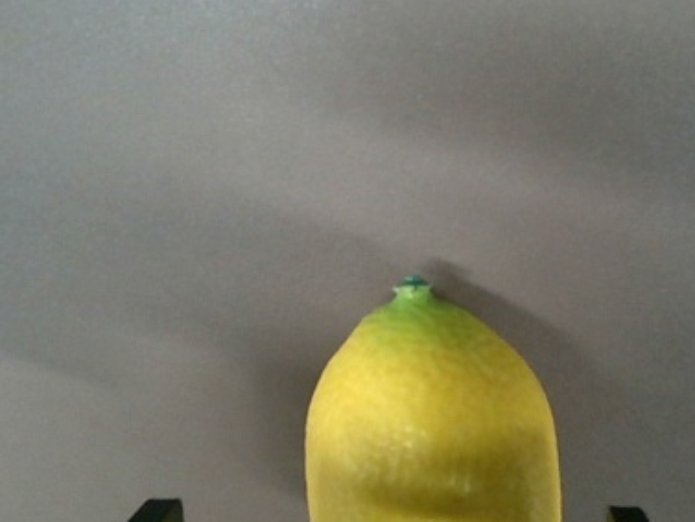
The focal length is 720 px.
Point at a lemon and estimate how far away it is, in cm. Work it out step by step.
Pixel: (428, 441)
Opposite edges: (307, 472), (555, 453)
Span in pixels = √((555 - 307)² + (472 - 453)²) = 249 px
Real span ≈ 5.8 cm
Distance = focal length · real span / span in pixels = 720 · 5.8 / 249 = 16.8 cm
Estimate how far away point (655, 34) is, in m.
0.171
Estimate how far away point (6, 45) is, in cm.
17.8
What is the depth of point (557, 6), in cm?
17.0
